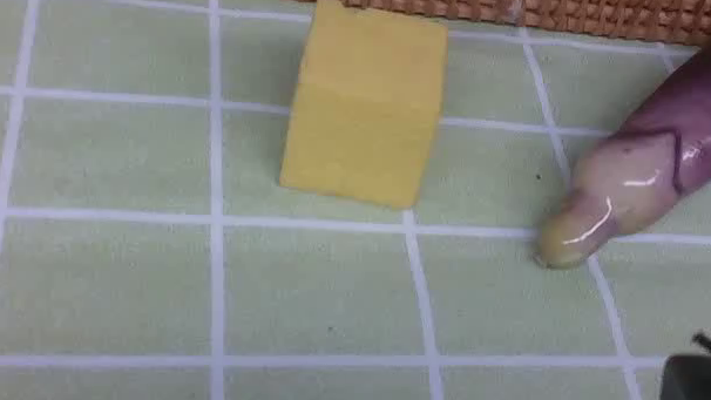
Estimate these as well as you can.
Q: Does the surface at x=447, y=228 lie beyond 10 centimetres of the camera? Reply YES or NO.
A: YES.
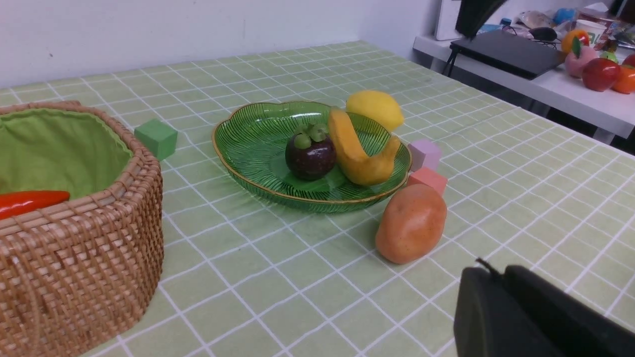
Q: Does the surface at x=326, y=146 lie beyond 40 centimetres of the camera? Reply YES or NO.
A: YES.
